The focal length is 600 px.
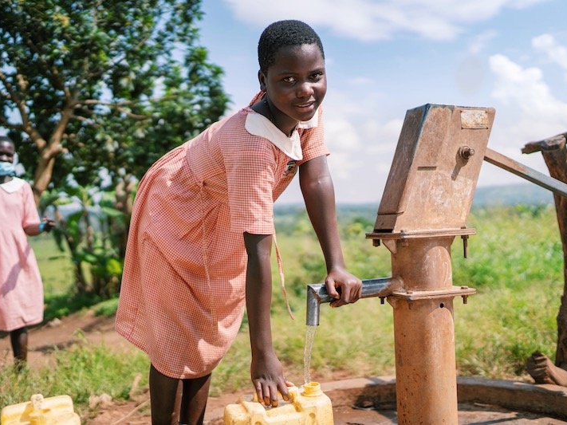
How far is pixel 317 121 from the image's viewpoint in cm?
202

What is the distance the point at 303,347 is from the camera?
4022 millimetres

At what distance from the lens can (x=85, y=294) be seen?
24.8 feet

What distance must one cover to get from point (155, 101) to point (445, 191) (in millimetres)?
4424

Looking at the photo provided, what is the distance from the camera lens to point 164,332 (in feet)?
6.50

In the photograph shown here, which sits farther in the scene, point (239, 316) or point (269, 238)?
point (239, 316)

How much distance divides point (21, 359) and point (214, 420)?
1.64 metres

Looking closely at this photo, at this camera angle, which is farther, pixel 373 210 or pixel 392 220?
pixel 373 210

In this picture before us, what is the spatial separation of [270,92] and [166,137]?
12.5 feet

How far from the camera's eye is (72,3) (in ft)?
17.1

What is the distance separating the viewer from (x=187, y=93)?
5.67m

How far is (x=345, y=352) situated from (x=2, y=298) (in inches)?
86.0

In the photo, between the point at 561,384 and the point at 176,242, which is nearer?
the point at 176,242

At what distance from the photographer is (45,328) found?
21.9 feet

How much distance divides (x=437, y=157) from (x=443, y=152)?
0.03 m

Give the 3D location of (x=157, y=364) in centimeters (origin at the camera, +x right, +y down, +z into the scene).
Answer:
(-41, 50, 197)

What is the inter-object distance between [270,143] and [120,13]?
4303mm

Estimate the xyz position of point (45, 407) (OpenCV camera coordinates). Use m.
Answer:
(-0.68, 0.55, 1.71)

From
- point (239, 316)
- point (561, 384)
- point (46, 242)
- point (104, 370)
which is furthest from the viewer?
point (46, 242)

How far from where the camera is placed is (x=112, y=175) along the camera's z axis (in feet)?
22.0

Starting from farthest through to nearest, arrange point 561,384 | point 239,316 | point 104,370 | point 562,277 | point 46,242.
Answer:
1. point 46,242
2. point 562,277
3. point 104,370
4. point 561,384
5. point 239,316

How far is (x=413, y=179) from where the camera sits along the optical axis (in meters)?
1.89

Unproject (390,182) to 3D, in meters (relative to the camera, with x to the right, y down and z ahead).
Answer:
(0.36, -0.10, 2.00)
